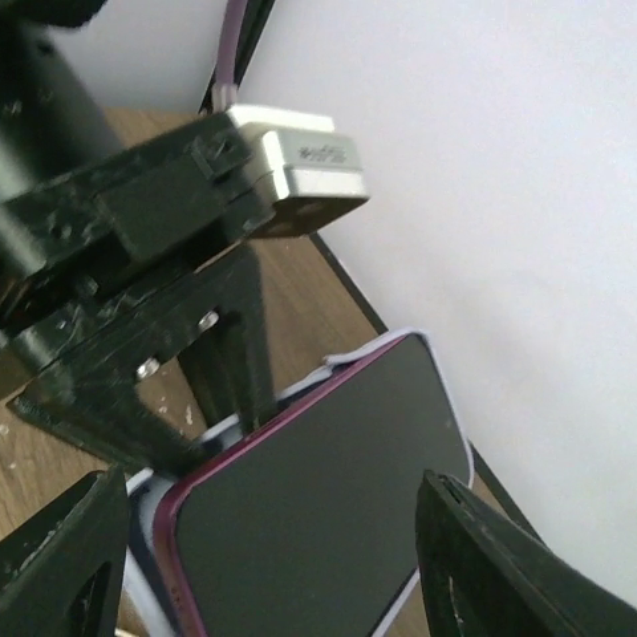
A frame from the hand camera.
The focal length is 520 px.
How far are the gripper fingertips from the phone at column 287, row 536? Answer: Around 41mm
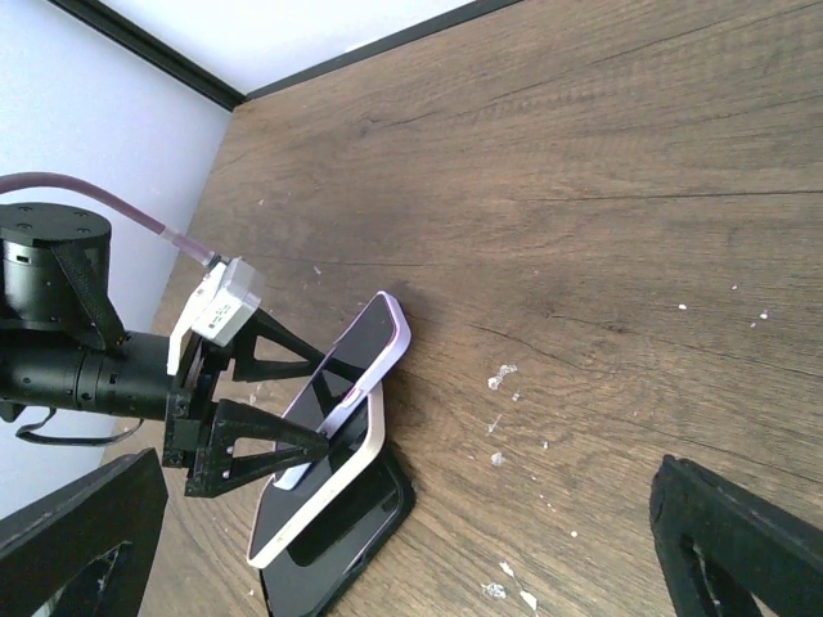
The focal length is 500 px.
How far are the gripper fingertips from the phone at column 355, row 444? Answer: Around 230mm
